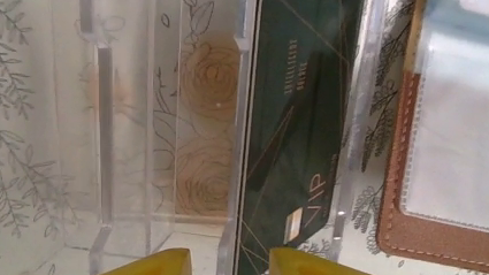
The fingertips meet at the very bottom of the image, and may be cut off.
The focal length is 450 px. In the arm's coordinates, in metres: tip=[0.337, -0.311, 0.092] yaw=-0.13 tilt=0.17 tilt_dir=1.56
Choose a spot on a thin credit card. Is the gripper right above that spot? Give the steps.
Thin credit card: pixel (306, 31)
Where the gripper would land: (232, 204)
Gap right in the picture ≈ 0.020 m
Gap up in the picture ≈ 0.045 m
Picture right, in the arm's axes = (cos(yaw), sin(yaw)) = (cos(-0.13), sin(-0.13)) = (0.992, -0.130)
Picture up, in the arm's axes = (-sin(yaw), cos(yaw)) = (0.130, 0.992)
Move = gap right × picture right + gap up × picture up = 0.020 × (0.992, -0.130) + 0.045 × (0.130, 0.992) = (0.026, 0.042) m
Goal = tip + move = (0.337, -0.311) + (0.026, 0.042) = (0.363, -0.269) m
Length of the move = √(0.026² + 0.042²) = 0.049 m
Lined up (within 0.02 m)? 0.049 ≥ 0.02, so no
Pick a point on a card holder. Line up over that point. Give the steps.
Card holder: pixel (486, 183)
Where the gripper would land: (232, 204)
Gap right in the picture ≈ 0.080 m
Gap up in the picture ≈ -0.006 m, after correcting for the viewing angle (in raw pixels, the point is above the landing spot)
Picture right, in the arm's axes = (cos(yaw), sin(yaw)) = (cos(-0.13), sin(-0.13)) = (0.992, -0.130)
Picture up, in the arm's axes = (-sin(yaw), cos(yaw)) = (0.130, 0.992)
Move = gap right × picture right + gap up × picture up = 0.080 × (0.992, -0.130) + (-0.006) × (0.130, 0.992) = (0.079, -0.016) m
Goal = tip + move = (0.337, -0.311) + (0.079, -0.016) = (0.416, -0.327) m
Length of the move = √(0.079² + (-0.016)²) = 0.081 m
Already lined up (within 0.02 m)? 0.081 ≥ 0.02, so no
